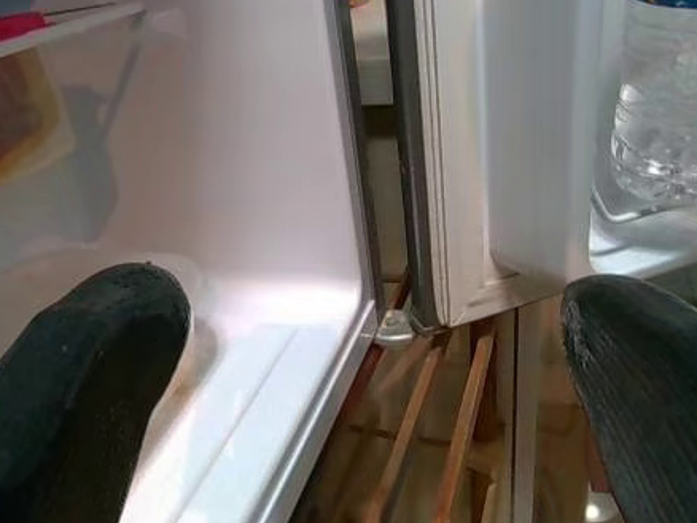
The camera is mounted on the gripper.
Which of these is closer to the viewer: point (x=153, y=315) or point (x=517, y=293)? point (x=153, y=315)
At what distance from the camera does point (x=244, y=247) appear? Measure in cm. Number only. 41.4
Can you tell me whether point (x=479, y=299) or point (x=179, y=331) is closer to the camera? point (x=179, y=331)
Tell me if point (x=91, y=253) is farther away than point (x=490, y=15). Yes.
How far is it from point (x=91, y=253) over to point (x=517, y=293)? Measure in cm. Number only. 25.6
Give me the direct distance from point (x=153, y=315) to point (x=479, y=299). Measure in cm. Number only. 32.9
